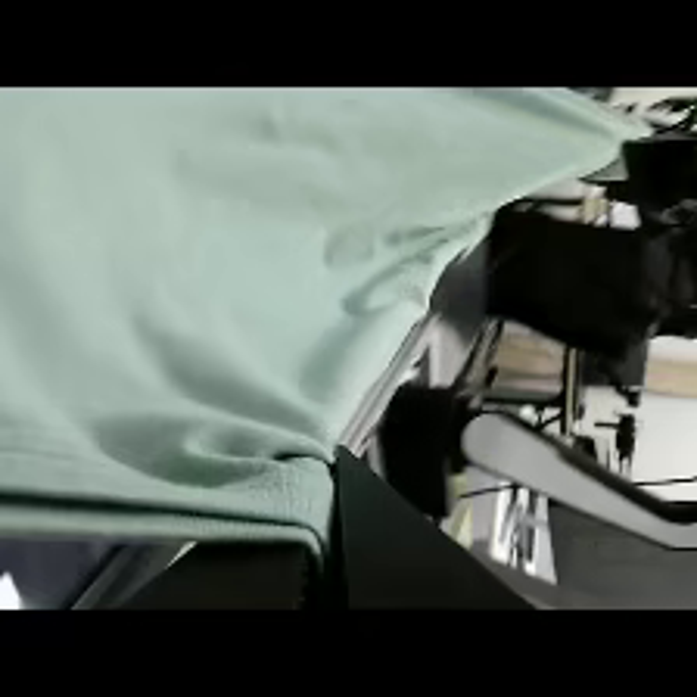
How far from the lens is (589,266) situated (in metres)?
2.010

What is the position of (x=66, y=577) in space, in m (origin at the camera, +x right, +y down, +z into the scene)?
(-0.144, 0.122, 0.419)

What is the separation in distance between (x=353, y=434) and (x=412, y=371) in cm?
16.0

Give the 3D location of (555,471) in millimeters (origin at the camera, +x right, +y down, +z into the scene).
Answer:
(237, 114, 767)

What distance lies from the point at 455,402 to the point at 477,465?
0.070 meters

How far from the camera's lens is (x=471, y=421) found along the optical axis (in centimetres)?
77.7

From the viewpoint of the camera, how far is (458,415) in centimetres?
78.9

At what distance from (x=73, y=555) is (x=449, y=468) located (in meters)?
0.459

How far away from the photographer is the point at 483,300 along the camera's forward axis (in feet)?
4.224

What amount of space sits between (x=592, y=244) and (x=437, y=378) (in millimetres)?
1173

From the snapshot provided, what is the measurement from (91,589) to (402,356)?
501 millimetres

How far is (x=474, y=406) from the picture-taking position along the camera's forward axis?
0.795 metres

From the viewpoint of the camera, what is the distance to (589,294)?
2.021 meters

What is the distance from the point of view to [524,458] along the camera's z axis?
771mm

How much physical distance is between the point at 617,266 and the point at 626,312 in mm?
127

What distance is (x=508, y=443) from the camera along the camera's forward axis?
0.772 metres

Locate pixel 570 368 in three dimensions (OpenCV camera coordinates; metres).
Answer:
(0.980, 0.032, 2.976)

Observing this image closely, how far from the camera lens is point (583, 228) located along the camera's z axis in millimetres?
2006
